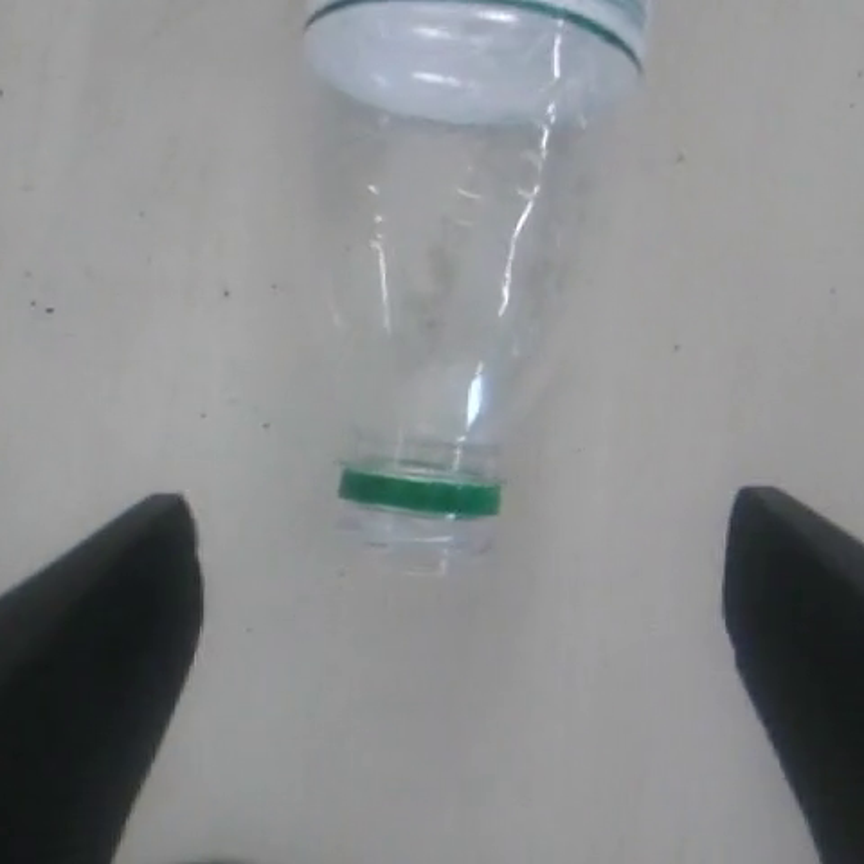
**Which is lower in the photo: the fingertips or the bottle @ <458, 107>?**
The fingertips

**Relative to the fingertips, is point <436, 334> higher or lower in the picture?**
Higher

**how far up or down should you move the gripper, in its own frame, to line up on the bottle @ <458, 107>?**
Up: 6.2 cm

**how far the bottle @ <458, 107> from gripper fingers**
Approximately 13.0 cm

